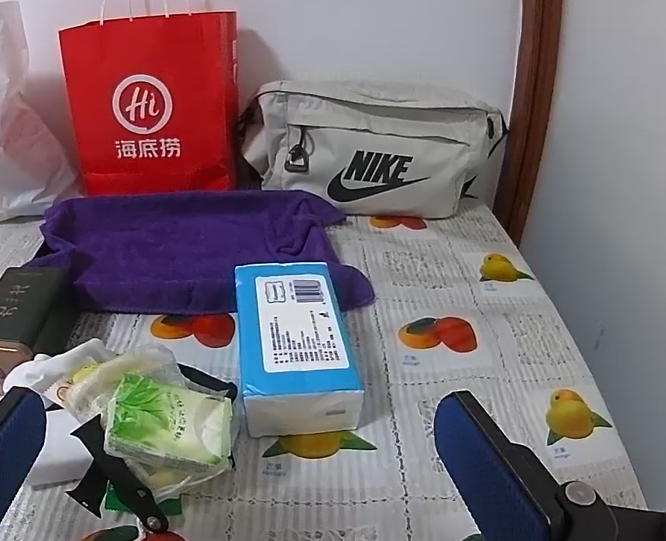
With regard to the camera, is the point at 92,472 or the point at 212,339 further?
the point at 212,339

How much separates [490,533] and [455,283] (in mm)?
476

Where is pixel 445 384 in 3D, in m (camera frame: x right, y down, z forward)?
(0.107, 0.104, 0.408)

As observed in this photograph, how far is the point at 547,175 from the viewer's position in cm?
73.0

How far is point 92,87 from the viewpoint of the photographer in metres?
0.526

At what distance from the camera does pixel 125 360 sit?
29.1 centimetres

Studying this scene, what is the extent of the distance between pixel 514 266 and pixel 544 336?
0.445 ft

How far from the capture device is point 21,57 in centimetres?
46.7

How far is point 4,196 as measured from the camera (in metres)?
0.525

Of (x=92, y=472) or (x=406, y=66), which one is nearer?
(x=92, y=472)

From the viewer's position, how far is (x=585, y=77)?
1.928 ft

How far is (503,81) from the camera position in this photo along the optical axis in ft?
2.371

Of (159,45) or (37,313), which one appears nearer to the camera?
(37,313)

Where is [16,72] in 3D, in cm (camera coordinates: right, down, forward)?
(-41.0, -27.0, 46.4)

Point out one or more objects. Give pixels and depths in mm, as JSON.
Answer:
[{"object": "black strap", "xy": [120, 481], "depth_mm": 262}, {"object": "green tissue pack", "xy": [172, 425], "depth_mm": 260}, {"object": "dark tea tin", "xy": [16, 328], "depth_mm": 316}, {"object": "blue tissue pack", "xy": [295, 343], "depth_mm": 355}, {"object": "purple towel", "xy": [187, 253], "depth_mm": 533}]

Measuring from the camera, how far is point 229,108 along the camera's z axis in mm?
593

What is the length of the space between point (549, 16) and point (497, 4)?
92 mm

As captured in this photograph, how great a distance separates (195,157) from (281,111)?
0.136 m
